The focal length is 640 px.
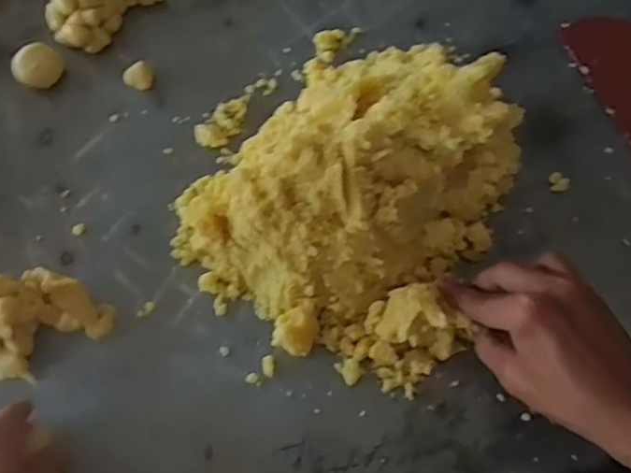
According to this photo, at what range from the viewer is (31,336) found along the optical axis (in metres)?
0.463

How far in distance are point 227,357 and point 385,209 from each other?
0.153 meters

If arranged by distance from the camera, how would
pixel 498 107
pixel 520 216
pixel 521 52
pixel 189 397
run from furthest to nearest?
pixel 521 52, pixel 520 216, pixel 189 397, pixel 498 107

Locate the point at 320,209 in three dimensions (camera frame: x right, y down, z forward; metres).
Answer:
(0.003, -0.018, 0.434)

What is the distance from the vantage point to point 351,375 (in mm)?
441

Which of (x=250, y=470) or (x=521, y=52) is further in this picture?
(x=521, y=52)

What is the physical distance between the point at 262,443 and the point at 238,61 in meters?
0.341

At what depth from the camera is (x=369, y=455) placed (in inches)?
16.48

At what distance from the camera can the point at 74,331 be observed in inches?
18.29

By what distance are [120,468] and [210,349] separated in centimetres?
9.7

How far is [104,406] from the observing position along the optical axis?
0.437 metres

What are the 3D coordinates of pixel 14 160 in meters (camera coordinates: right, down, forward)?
(-0.254, -0.064, 0.545)

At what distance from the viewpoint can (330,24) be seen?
0.601 metres

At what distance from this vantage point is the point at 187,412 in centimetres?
43.6

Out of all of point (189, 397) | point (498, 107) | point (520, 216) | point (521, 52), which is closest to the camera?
point (498, 107)

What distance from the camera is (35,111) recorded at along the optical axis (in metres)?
0.567

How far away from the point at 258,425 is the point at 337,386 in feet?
0.196

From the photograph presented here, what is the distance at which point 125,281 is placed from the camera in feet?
1.593

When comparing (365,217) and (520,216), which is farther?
(520,216)

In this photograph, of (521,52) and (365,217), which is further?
(521,52)

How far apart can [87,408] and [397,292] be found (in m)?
0.226

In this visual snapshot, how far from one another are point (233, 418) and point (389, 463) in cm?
10.8

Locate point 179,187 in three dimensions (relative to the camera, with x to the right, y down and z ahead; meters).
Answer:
(-0.111, -0.040, 0.525)
